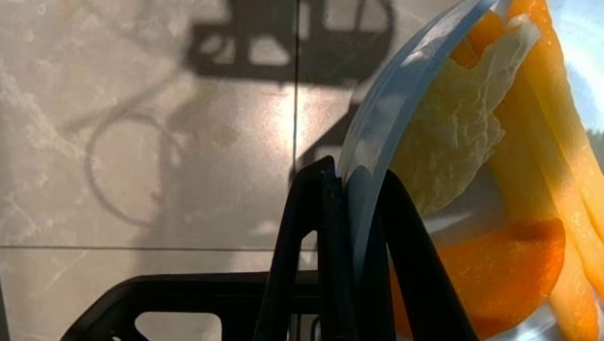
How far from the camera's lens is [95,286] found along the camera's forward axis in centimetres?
79.2

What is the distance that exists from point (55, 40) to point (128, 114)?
0.355ft

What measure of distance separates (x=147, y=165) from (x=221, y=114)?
0.107m

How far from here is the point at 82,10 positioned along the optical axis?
0.679 metres

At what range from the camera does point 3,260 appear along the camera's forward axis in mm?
771

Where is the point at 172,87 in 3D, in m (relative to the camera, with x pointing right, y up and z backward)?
(-0.146, 0.091, -0.710)

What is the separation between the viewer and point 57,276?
780mm

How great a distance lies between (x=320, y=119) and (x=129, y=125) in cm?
21.8

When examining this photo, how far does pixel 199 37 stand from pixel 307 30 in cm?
11.8

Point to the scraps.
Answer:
(542,175)

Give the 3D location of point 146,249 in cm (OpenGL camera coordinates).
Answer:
(-19.3, -9.7, -77.2)

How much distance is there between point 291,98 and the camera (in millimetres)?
719

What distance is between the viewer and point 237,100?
717 mm

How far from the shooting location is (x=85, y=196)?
0.748 m

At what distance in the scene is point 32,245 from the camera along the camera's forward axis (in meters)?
0.766
